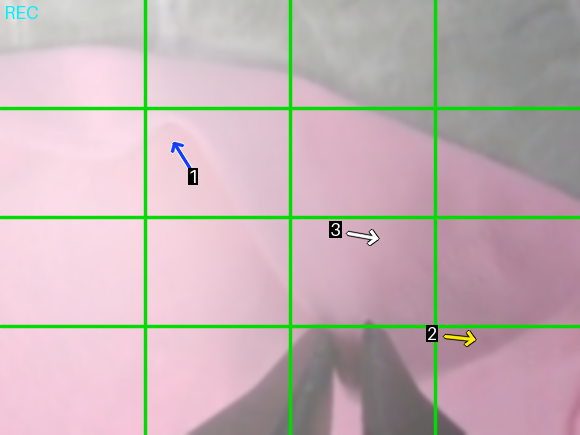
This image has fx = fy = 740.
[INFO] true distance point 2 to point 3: 1.3 in.
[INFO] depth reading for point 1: 5.5 in.
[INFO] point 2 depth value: 6.3 in.
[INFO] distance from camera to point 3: 6.0 in.
